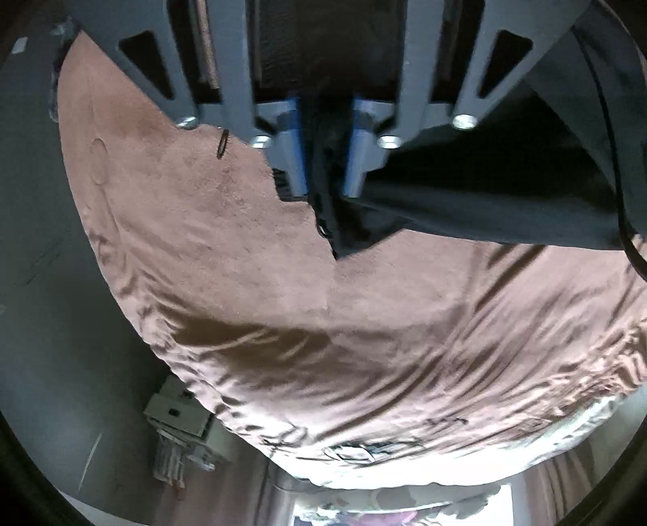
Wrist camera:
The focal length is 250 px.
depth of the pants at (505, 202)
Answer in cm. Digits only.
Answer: 10.7
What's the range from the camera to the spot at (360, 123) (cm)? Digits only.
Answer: 7.1
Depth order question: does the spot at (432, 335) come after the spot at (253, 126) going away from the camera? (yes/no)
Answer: Yes.
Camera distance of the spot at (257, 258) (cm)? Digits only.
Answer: 22.2
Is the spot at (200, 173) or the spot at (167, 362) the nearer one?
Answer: spot at (200, 173)
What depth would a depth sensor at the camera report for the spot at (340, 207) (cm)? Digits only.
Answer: 13.9
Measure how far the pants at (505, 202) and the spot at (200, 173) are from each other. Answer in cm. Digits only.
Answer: 21.7
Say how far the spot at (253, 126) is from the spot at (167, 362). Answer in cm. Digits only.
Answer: 45.8
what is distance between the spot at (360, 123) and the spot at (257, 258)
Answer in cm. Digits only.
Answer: 17.3
